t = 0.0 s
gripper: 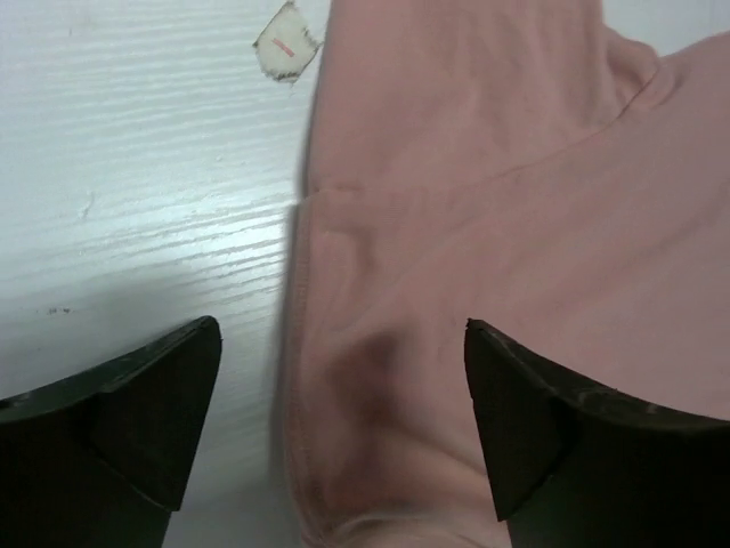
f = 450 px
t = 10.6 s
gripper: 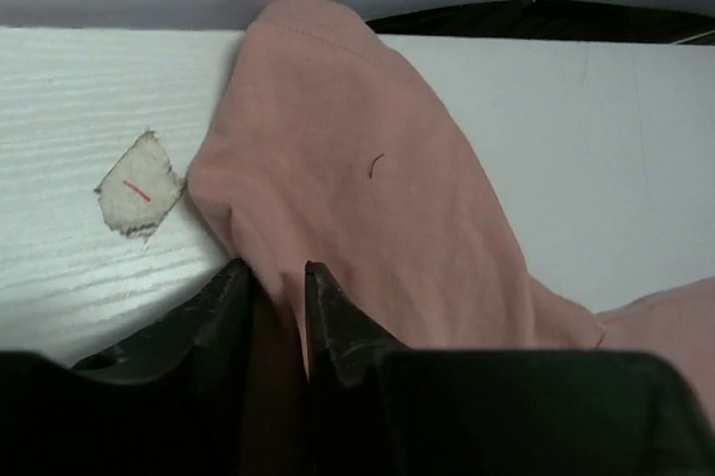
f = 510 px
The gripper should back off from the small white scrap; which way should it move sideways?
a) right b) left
a)
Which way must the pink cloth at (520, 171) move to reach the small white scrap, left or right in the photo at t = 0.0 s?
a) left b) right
a)
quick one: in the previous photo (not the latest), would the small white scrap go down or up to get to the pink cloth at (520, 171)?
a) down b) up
a)
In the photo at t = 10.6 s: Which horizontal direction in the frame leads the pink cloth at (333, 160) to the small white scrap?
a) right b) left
b)
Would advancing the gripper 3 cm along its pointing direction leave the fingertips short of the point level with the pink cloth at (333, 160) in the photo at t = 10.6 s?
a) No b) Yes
b)
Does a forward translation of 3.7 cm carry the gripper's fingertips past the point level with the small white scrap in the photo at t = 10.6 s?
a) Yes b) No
a)
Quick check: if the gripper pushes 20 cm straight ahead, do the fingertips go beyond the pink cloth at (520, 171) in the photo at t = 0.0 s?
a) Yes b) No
a)
